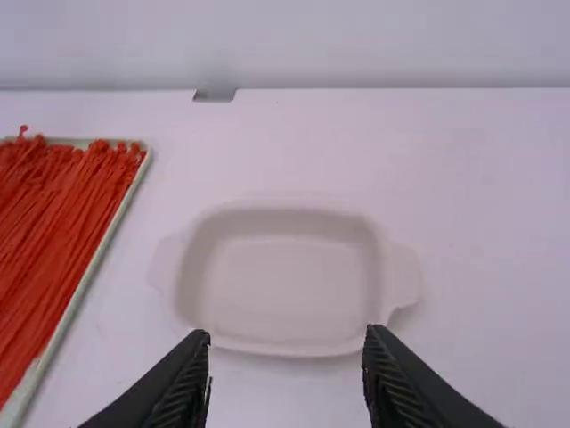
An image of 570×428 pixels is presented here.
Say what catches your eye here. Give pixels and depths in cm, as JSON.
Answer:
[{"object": "white dish", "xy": [286, 277], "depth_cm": 34.2}]

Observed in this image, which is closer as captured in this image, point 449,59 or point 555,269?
point 555,269

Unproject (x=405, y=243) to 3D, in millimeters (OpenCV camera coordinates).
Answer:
(121, 26, 353)

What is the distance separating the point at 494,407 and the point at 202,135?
0.434 metres

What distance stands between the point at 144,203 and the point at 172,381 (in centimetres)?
38.5

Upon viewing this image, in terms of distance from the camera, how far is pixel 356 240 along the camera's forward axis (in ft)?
1.134

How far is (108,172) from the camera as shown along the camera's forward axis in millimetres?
439

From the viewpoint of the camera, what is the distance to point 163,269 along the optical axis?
316 millimetres

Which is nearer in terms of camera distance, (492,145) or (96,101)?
(492,145)

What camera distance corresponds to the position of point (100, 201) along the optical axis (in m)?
0.414

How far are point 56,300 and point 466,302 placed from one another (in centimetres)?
39.3

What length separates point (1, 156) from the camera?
0.478 m

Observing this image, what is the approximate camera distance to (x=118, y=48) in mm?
533

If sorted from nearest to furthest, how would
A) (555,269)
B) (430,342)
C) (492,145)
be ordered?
(430,342) → (555,269) → (492,145)

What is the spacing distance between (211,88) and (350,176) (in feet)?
0.941

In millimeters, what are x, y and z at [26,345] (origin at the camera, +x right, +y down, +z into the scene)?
(-243, 119, 324)

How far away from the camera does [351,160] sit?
16.82 inches

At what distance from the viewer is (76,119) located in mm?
532
